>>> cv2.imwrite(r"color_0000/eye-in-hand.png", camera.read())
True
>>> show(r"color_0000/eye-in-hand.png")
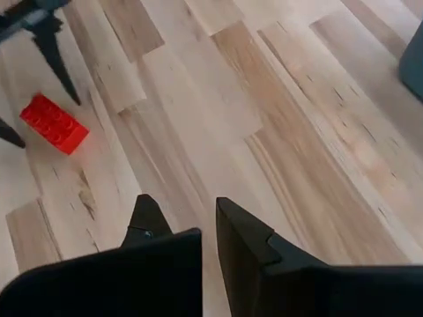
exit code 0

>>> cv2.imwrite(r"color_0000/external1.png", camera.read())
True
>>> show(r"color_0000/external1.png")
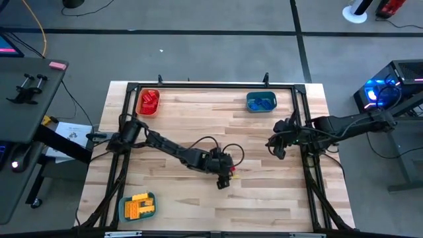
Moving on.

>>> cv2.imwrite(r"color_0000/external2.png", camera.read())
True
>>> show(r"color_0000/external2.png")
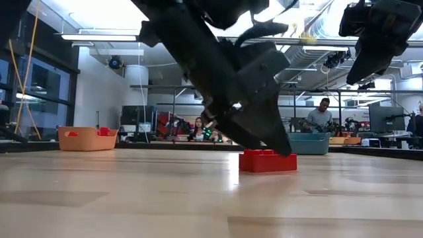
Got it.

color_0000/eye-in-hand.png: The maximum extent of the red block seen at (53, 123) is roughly 64 mm.
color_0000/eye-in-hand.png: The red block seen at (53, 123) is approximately 32 mm in width.
